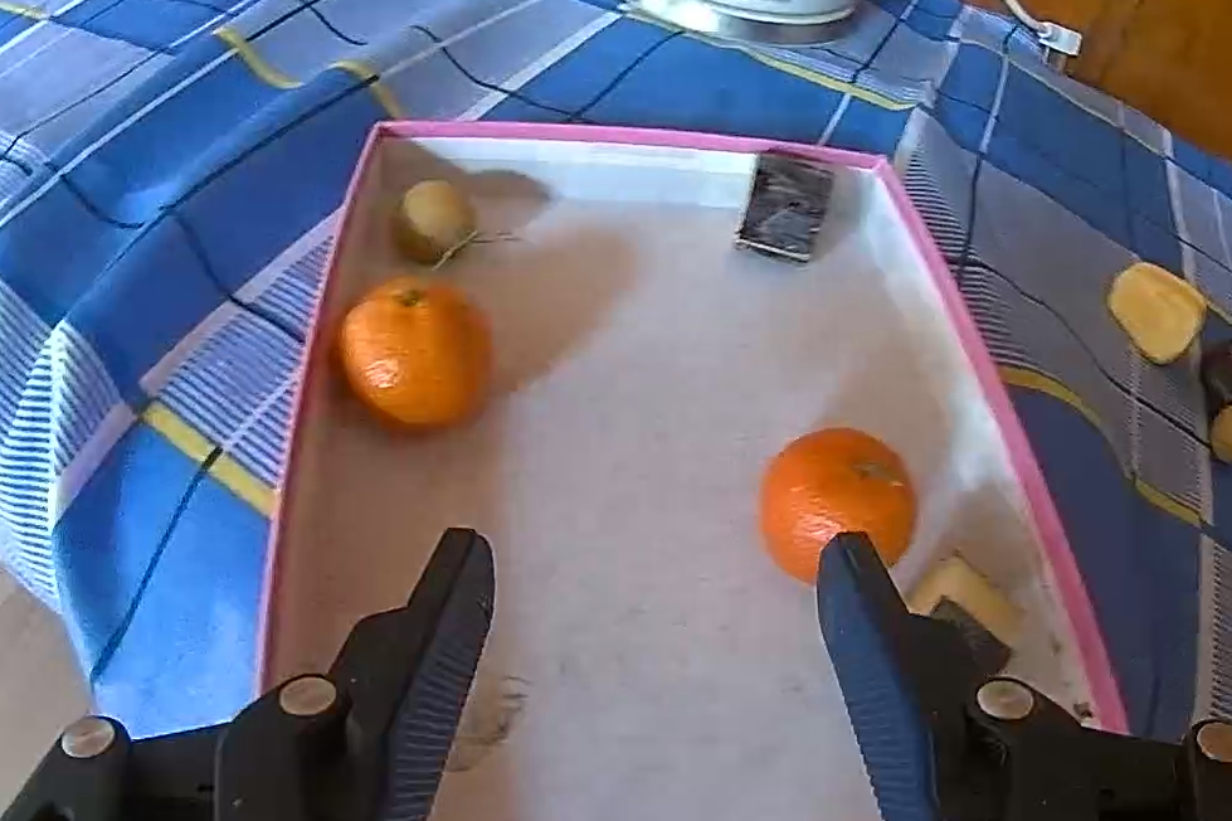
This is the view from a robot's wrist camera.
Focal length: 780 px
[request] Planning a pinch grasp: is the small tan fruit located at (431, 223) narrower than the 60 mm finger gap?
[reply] Yes
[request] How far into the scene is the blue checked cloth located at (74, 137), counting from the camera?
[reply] 243 mm
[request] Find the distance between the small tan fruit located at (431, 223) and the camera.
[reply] 229 mm
